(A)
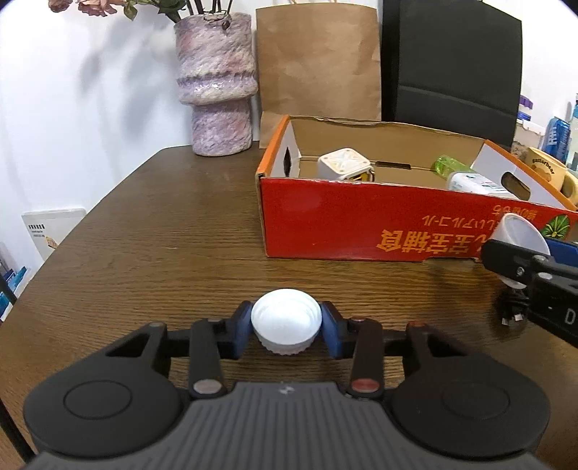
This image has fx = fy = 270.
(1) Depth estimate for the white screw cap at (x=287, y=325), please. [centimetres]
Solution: 13.9 centimeters
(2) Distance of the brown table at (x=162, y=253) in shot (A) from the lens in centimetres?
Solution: 22.9 centimeters
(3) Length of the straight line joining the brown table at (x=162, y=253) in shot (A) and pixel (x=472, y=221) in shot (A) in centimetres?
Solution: 26.8 centimeters
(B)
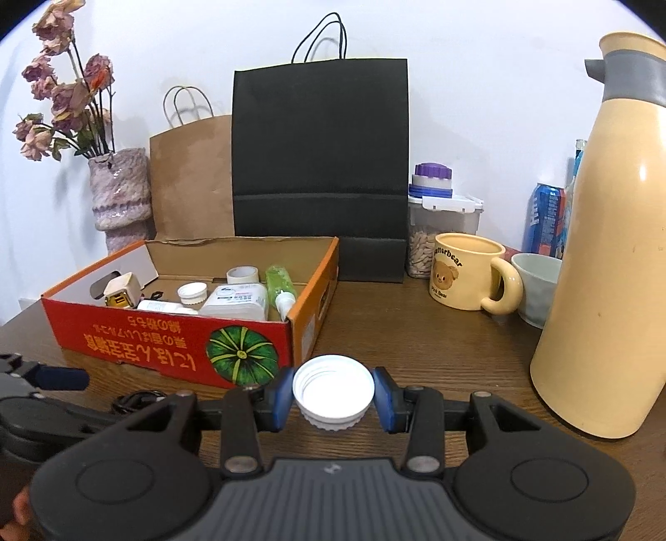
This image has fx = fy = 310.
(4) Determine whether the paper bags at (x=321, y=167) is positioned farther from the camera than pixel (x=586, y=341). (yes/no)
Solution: yes
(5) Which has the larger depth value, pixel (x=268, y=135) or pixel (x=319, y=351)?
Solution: pixel (x=268, y=135)
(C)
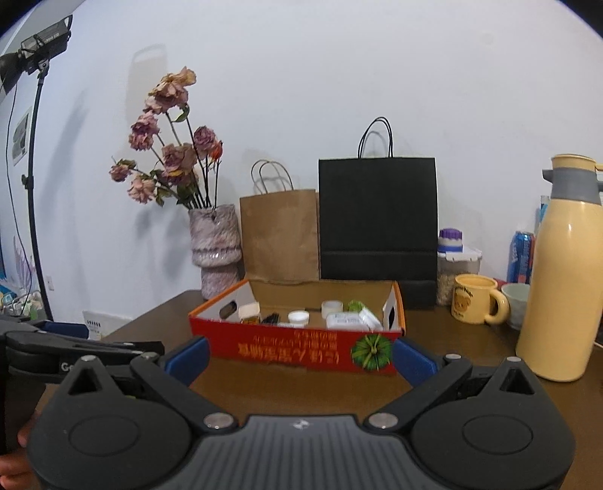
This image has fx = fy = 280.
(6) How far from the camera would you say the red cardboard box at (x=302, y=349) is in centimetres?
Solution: 38.7 centimeters
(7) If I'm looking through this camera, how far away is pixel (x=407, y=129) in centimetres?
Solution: 60.1 centimeters
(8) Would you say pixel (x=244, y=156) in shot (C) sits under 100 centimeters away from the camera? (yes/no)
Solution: yes
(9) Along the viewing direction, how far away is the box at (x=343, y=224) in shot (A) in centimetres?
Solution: 19.2 centimeters
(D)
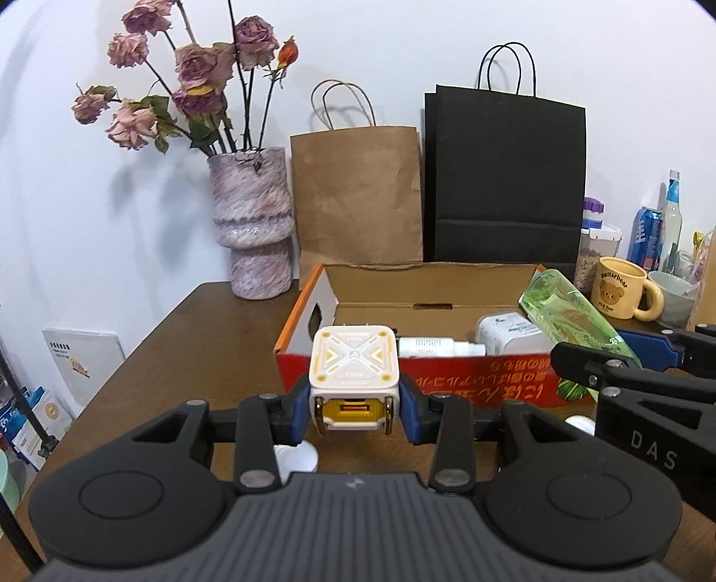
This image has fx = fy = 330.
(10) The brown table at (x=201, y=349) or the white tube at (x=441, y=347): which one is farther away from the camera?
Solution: the brown table
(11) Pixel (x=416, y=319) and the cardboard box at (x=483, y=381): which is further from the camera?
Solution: pixel (x=416, y=319)
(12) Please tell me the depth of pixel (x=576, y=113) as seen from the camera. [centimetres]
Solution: 37.9 centimeters
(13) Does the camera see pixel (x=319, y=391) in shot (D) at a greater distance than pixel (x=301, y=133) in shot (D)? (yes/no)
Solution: no
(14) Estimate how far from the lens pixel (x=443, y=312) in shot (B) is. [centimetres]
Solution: 36.5 centimeters
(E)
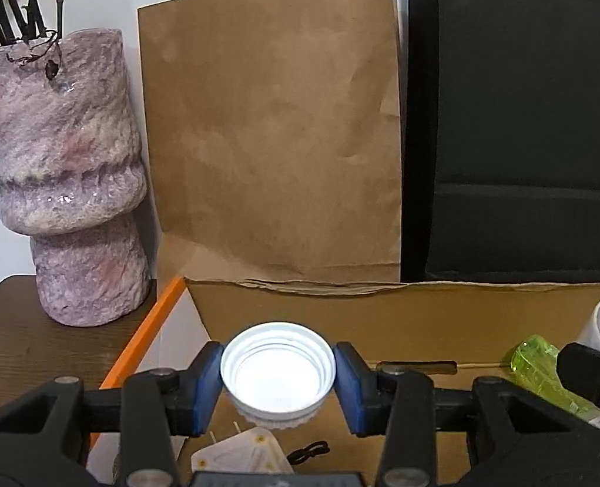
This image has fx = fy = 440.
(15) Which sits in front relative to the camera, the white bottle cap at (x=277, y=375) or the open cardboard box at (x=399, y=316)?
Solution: the white bottle cap
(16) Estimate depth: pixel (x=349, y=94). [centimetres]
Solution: 30.6 centimeters
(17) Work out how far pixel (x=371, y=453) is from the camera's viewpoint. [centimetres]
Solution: 23.5 centimeters
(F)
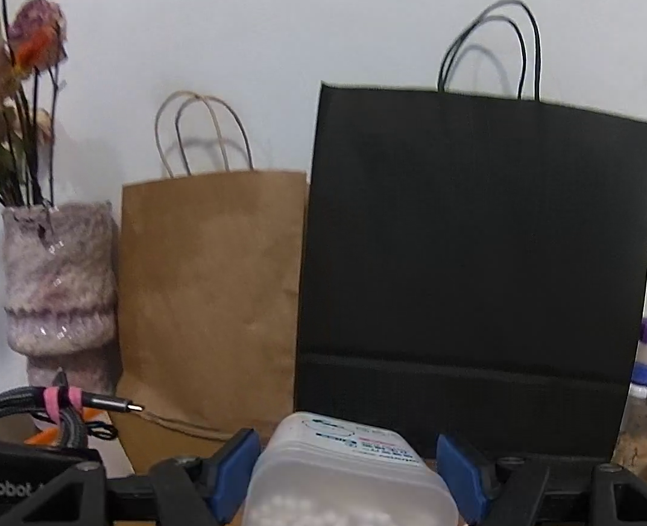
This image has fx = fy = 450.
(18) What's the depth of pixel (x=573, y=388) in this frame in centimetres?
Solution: 28.3 centimeters
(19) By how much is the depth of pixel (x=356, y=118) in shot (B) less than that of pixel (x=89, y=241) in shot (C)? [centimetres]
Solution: 59.1 centimeters
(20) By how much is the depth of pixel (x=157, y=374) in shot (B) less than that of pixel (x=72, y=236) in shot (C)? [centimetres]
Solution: 73.1 centimeters
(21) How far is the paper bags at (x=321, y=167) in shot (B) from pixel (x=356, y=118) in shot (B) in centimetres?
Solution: 8.6 centimeters
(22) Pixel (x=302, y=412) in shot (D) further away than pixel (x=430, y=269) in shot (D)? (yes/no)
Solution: no
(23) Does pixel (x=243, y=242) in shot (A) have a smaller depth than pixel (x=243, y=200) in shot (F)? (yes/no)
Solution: yes
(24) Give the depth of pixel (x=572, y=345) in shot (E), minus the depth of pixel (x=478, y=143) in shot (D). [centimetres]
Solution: -28.1 centimeters
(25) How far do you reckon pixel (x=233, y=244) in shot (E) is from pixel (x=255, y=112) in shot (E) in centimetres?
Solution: 10.8 centimeters
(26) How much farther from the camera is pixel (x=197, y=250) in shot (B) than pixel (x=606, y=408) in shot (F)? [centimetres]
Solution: 16.8 centimeters
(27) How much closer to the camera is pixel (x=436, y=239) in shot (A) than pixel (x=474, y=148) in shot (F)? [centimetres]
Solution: 10.4 centimeters
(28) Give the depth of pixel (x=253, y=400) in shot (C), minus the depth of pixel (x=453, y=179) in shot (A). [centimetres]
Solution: 5.9 centimeters
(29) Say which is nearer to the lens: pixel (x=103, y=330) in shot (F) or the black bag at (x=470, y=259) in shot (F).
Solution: the black bag at (x=470, y=259) in shot (F)
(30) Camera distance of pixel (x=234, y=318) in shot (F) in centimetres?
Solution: 38.3 centimeters
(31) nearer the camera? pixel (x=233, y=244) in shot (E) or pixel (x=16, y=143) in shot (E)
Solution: pixel (x=16, y=143) in shot (E)
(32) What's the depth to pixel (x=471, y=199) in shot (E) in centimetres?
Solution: 28.2 centimeters
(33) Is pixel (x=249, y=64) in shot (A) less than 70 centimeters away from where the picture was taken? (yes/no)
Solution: yes
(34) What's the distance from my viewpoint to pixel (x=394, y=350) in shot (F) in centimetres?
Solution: 31.5 centimeters
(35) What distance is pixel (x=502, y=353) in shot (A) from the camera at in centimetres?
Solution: 13.2 centimeters
